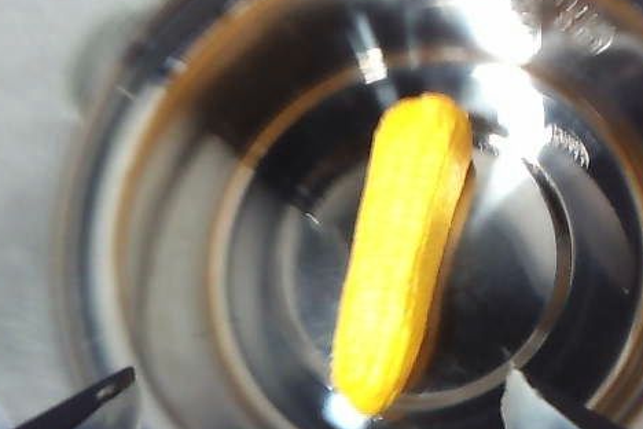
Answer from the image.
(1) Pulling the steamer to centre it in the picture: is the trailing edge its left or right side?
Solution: left
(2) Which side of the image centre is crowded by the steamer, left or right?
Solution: left
